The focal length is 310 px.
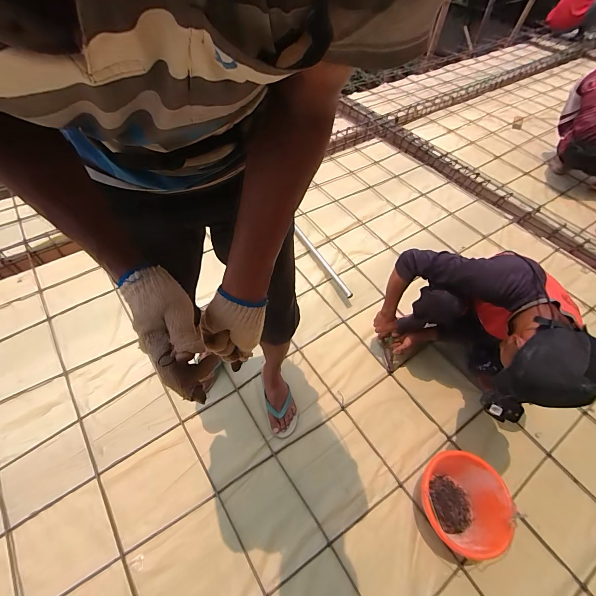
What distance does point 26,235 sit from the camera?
5.094 ft

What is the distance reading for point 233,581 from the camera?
823mm

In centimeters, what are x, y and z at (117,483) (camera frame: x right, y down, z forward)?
(-55.2, 56.6, 94.6)

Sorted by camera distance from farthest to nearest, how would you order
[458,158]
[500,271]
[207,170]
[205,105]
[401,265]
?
[458,158]
[401,265]
[500,271]
[207,170]
[205,105]

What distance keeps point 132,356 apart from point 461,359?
1279 millimetres

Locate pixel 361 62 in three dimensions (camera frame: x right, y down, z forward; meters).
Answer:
(0.053, -0.194, 0.256)

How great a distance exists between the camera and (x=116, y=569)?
2.690 ft

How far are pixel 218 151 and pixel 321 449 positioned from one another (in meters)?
0.951

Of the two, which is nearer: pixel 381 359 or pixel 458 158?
pixel 381 359

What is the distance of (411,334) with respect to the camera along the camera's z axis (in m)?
1.171

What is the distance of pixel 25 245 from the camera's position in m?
1.443

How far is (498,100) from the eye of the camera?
2213 mm

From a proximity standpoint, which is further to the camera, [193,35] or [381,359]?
[381,359]

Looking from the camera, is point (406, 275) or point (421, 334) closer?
point (406, 275)

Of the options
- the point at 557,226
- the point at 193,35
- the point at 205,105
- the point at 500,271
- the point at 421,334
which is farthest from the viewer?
the point at 557,226

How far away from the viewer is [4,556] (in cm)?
81.3

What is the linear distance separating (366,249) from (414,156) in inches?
34.37

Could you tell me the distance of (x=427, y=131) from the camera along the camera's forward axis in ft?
6.786

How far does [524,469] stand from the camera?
3.258ft

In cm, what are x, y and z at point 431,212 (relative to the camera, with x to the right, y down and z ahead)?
(73.7, -47.2, 171.6)

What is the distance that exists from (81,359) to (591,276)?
86.24 inches

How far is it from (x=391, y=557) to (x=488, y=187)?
1.809 meters

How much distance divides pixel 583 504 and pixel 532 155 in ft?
5.956
